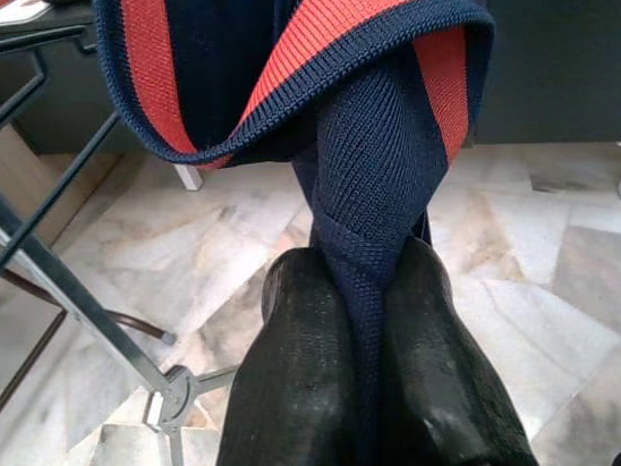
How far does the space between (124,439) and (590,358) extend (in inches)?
33.01

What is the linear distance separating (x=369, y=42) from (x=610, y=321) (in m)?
0.929

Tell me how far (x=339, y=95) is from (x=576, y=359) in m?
0.867

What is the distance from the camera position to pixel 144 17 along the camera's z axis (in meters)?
0.084

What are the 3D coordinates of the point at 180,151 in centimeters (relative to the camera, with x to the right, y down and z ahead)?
(-2.5, -1.6, 8.8)

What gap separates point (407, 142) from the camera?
0.236ft

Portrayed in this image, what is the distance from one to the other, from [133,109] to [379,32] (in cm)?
4.7

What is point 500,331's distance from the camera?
0.828 m

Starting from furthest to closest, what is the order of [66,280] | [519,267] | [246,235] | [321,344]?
[246,235], [519,267], [66,280], [321,344]

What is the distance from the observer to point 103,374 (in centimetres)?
92.7

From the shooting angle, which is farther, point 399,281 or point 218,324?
point 218,324

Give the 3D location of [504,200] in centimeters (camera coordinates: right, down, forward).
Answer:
(44.6, -7.5, 103.5)

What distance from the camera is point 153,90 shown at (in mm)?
87

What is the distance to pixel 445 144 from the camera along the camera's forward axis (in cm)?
8.1

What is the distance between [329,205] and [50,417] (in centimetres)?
102.6

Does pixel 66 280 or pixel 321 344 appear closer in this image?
pixel 321 344

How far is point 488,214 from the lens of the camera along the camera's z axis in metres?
1.014

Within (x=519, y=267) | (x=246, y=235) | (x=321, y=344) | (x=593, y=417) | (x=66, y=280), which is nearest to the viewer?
(x=321, y=344)

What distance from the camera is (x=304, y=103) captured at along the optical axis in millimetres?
68

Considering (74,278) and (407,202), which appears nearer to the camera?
(407,202)

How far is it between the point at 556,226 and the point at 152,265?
0.934 metres

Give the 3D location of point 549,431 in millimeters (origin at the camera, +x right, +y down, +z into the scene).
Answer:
(376, 313, 702)

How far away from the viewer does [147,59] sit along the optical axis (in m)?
0.086
